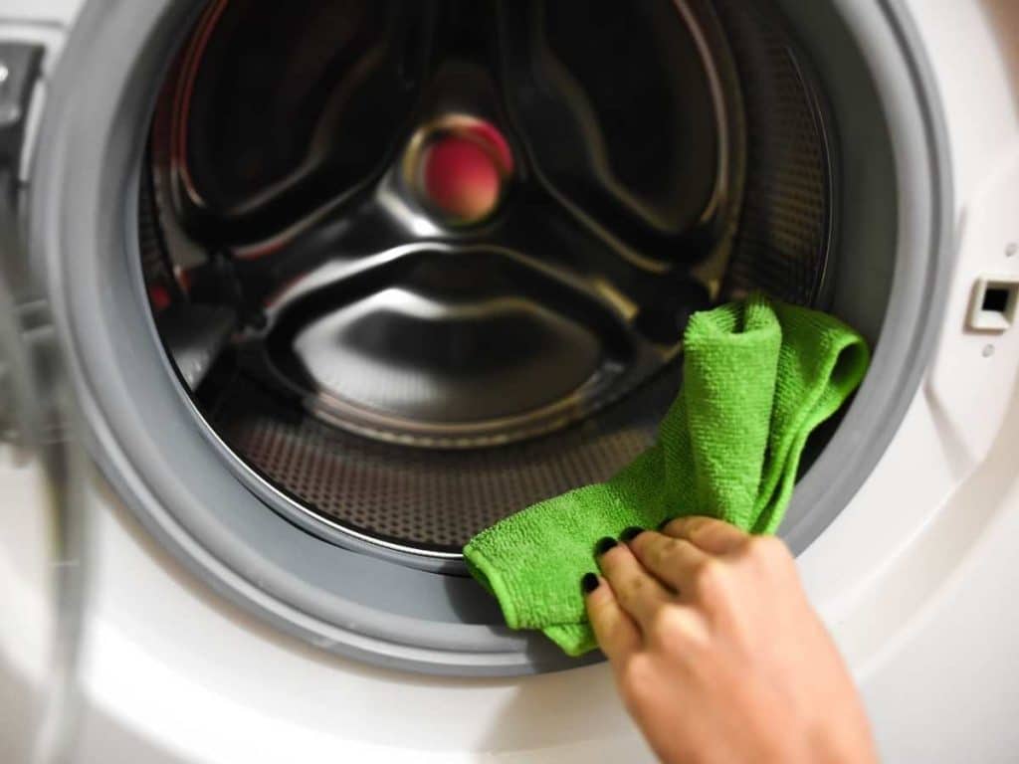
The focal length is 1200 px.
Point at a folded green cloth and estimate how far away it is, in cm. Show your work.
Pixel: (687, 461)
Endpoints: (504, 610), (846, 326)
Apparent size = sqrt((846 - 504)**2 + (610 - 326)**2) = 445 px
True size ~ 18.5 cm
Distance = focal length * true size / apparent size = 1200 * 18.5 / 445 = 49.9 cm
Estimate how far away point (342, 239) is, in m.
0.73
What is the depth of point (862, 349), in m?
0.49
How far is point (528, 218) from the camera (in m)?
0.74
